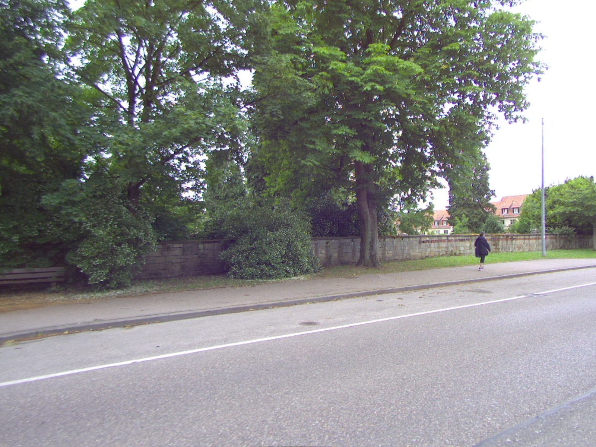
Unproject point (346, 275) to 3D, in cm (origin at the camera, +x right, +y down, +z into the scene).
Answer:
(171, 176, 1299)

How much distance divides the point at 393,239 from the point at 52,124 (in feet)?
52.4

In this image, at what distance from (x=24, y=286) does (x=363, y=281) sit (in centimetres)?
967

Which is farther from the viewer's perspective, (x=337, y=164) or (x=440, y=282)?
(x=337, y=164)

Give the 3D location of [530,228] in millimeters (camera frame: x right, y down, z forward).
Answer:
(21240, 403, 33726)

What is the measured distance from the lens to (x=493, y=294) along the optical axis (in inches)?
379

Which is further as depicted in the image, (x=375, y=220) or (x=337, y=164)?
(x=337, y=164)

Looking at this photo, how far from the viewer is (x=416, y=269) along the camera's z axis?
14635mm

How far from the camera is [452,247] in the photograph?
75.0ft

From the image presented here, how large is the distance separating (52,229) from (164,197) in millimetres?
6330

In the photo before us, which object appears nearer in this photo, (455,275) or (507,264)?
(455,275)

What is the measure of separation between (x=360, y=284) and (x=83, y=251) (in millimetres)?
7632

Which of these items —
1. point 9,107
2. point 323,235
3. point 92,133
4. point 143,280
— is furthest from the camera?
point 323,235

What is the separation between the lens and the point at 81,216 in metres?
9.09

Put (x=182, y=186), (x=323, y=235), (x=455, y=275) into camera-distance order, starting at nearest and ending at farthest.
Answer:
(x=455, y=275) → (x=182, y=186) → (x=323, y=235)

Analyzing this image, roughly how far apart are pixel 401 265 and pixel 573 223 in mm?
27352

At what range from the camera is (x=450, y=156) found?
1695cm

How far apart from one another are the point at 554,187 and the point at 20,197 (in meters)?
41.5

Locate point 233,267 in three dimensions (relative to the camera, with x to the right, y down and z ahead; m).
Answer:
(-2.26, 1.48, 12.82)

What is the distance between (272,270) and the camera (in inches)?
500

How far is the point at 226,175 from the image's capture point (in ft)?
198

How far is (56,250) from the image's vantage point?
10.7 metres

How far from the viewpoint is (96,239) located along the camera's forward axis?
31.0 feet
